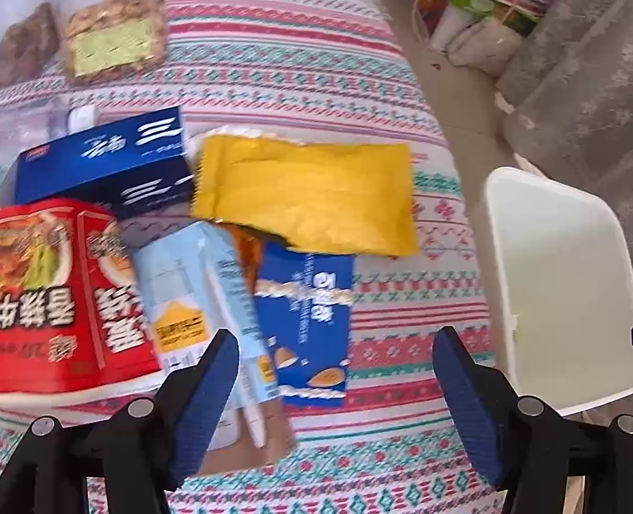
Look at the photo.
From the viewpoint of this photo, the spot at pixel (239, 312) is 155 millimeters away.
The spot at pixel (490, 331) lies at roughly 227 millimeters from the camera.
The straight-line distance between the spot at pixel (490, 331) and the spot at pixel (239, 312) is 171 millimeters.
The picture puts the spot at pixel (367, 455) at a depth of 183 millimeters.
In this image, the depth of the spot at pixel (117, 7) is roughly 184 millimeters.
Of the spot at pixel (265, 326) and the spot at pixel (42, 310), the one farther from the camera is the spot at pixel (265, 326).
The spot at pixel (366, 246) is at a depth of 196 millimeters.
